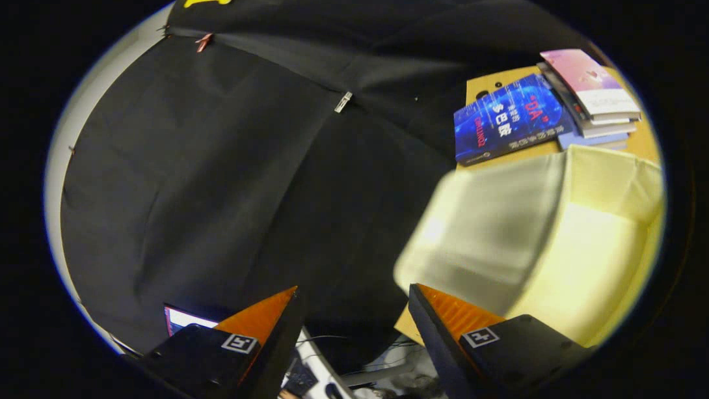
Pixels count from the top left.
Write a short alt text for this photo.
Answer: Fisheye view past two gripper fingers toward black cloth, a pale open container and some books.
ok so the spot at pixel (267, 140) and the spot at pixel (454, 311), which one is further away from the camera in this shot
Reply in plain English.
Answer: The spot at pixel (267, 140) is deeper.
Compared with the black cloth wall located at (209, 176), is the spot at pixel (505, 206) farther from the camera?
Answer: nope
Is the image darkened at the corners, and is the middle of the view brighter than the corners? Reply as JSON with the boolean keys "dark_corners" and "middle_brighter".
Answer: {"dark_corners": true, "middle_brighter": true}
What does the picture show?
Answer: A round wide-angle view shows a gripper's two black and orange fingers in front of a large black cloth, with a pale open container and a few books, one of them blue, on the right.
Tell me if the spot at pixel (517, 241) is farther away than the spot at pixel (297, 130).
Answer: nope
